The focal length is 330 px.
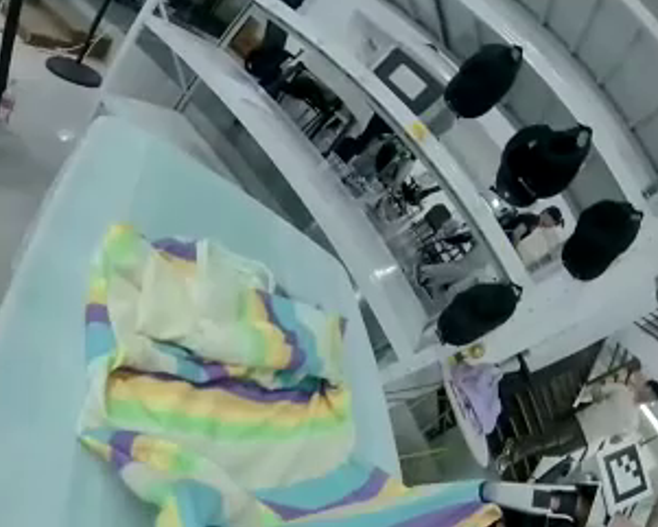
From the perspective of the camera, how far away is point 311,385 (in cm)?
41.0

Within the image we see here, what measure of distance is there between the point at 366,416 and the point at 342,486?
0.653ft

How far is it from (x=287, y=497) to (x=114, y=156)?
49.5cm

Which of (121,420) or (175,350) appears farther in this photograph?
(175,350)

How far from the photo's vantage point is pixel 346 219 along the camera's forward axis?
1.40m

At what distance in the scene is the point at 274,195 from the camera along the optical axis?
202.6 cm

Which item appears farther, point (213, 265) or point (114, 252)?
point (213, 265)

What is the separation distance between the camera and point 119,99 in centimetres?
161.4

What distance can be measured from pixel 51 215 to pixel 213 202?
29.4cm

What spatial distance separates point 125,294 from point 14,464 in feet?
0.58

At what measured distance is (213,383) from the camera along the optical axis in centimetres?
29.0

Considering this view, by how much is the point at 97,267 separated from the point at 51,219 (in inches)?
2.93

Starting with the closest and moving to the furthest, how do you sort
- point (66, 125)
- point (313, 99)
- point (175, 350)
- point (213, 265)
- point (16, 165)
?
point (175, 350), point (213, 265), point (16, 165), point (66, 125), point (313, 99)

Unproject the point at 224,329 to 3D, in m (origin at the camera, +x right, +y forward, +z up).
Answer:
(-0.101, 0.314, -0.063)

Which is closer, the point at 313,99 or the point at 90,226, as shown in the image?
the point at 90,226

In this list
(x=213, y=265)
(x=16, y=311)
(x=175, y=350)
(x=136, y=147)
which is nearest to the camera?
(x=16, y=311)

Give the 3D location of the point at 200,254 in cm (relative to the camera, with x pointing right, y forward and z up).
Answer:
(-15.1, 38.7, 1.6)

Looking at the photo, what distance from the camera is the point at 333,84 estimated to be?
2443 mm

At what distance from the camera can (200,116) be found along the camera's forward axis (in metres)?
2.08

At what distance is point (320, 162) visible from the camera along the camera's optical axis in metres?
1.67

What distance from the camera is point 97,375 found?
19.3cm

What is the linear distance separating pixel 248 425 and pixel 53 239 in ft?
0.90

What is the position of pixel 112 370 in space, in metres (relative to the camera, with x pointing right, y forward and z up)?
(-0.162, 0.205, -0.077)
